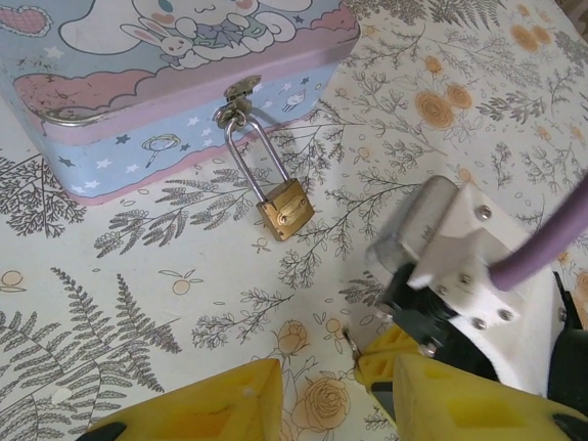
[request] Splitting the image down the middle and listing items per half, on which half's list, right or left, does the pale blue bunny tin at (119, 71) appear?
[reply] left
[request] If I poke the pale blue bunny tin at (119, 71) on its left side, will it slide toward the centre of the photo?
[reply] yes
